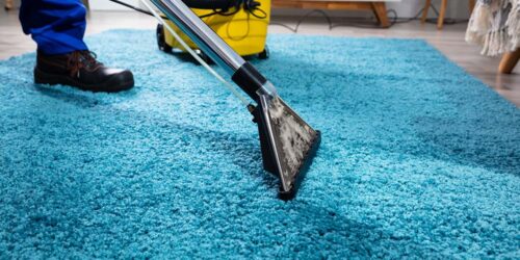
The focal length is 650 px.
> Between the brown leather work boot at <80, 73> and the vacuum cleaner nozzle at <285, 143>, what's closest to the camera?
the vacuum cleaner nozzle
> From the camera's viewpoint, is the boot sole at <80, 85> closer in than the spot at <27, 214>?
nope
> Quick check: how far is the brown leather work boot at <80, 73> from the vacuum cleaner nozzle at <285, 143>? In feet, please.
2.6 feet
> How far from the camera would you say the spot at <373, 197> is? In feet, please.
4.3 feet
> Judge whether the spot at <8, 177> lies more than 2 feet away from the camera.
yep
> How far is the boot sole at <80, 85> away from the spot at <373, 197>? In feet, please.
3.2 feet
> distance camera the spot at <496, 166>
In feet, please.
4.8 feet
